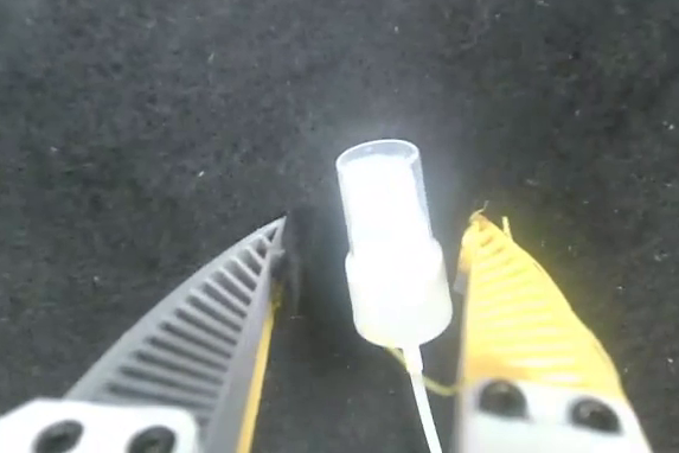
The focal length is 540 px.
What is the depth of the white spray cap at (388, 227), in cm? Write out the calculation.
True size ≈ 4.2 cm
Edge pixels: (374, 141), (408, 347)
Apparent size = √((408 − 374)² + (347 − 141)²) = 209 px
Distance = focal length × true size ÷ apparent size = 540 × 4.2 ÷ 209 = 10.9 cm
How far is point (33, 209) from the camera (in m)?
0.120
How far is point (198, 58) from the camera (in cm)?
10.7
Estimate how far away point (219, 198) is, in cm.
12.0
